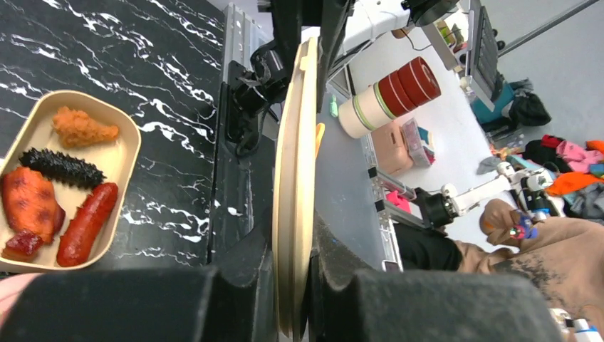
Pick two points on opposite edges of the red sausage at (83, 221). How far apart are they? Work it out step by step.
Physical size ≈ 2.5 cm
Edges: (75, 217), (99, 230)
Apparent size = √((99 - 75)² + (230 - 217)²) = 27 px
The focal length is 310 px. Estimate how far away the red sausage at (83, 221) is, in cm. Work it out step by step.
Depth = focal length · physical size / apparent size = 310 · 2.5 / 27 = 28.7 cm
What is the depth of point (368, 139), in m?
1.023
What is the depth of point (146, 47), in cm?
48.6
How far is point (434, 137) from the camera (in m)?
2.470
